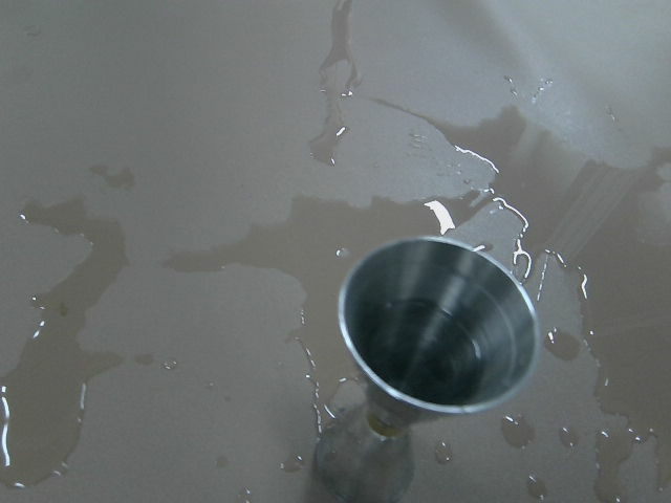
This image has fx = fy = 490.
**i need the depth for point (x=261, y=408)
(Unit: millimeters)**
~212 mm.

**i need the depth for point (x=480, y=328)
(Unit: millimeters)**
~131 mm.

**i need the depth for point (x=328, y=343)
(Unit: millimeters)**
~234 mm.

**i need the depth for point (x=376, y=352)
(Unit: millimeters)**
~147 mm.

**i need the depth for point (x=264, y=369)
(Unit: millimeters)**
~223 mm.

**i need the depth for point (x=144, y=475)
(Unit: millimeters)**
~192 mm.

